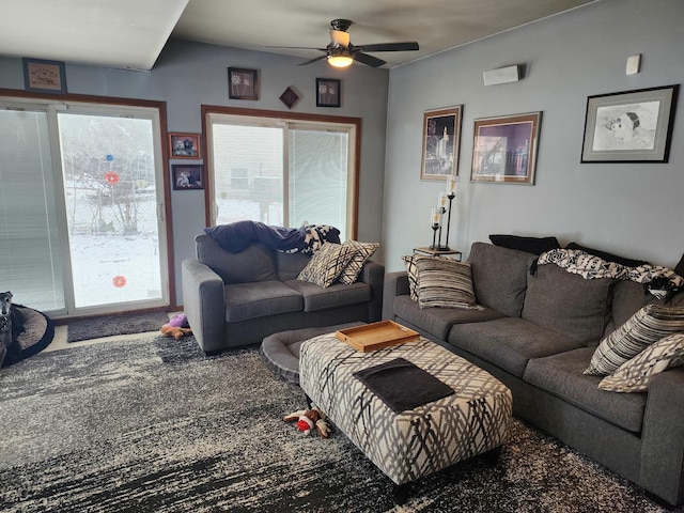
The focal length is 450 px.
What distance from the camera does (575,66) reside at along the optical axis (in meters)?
3.32

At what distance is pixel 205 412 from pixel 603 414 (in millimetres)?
2140

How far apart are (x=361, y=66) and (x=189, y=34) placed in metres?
1.94

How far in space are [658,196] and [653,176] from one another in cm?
13

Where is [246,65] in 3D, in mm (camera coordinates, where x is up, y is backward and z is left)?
(1945, -4555, 975)

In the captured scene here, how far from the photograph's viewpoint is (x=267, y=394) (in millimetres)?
2887

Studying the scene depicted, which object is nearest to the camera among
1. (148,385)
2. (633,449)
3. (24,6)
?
(633,449)

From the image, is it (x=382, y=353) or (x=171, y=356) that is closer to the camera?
(x=382, y=353)

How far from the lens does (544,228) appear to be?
364 cm

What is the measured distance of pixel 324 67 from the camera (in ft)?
16.2

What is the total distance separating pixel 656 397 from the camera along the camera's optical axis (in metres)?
1.93

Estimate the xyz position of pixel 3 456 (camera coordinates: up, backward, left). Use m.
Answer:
(-1.00, -2.23, 1.69)

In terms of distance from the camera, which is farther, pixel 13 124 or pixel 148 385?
pixel 13 124

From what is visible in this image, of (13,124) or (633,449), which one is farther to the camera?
(13,124)

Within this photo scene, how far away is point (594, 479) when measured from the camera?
2.16 metres

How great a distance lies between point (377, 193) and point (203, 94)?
229 cm

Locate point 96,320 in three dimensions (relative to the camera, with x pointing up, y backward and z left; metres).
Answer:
(-0.60, -4.24, 2.33)

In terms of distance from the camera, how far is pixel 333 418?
7.66 feet

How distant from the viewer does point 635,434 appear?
6.71 ft

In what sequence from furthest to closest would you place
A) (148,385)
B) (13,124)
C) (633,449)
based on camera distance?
1. (13,124)
2. (148,385)
3. (633,449)

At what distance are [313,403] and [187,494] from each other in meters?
0.85

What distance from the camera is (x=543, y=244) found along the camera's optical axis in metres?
3.42

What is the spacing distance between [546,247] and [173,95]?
3.61 metres
